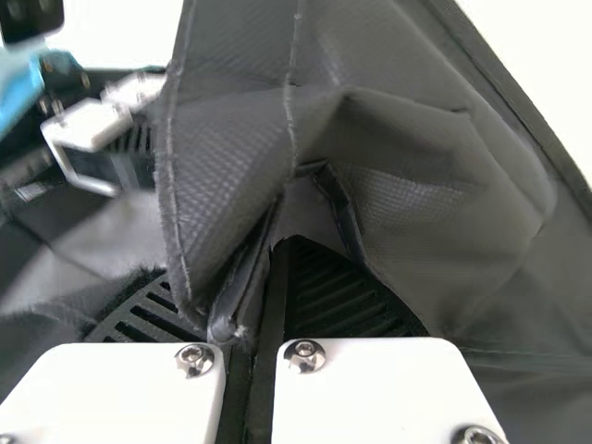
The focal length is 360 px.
**Checking: how far is the surface at (548, 92) from my camera right now?**
approx. 352 mm

**what is distance of the surface at (306, 364) to the camera**
approx. 66 mm

**Which sits further from the lens, the surface at (563, 124) or the surface at (371, 348)?**
the surface at (563, 124)

**What's the distance to the surface at (577, 59) from the camera position?**
approx. 316 mm

**From the camera, how far is the surface at (557, 53)?**
approx. 322 mm

**Taking depth into account, what's the distance between the surface at (545, 74) and the surface at (371, 348)?**
approx. 389 mm

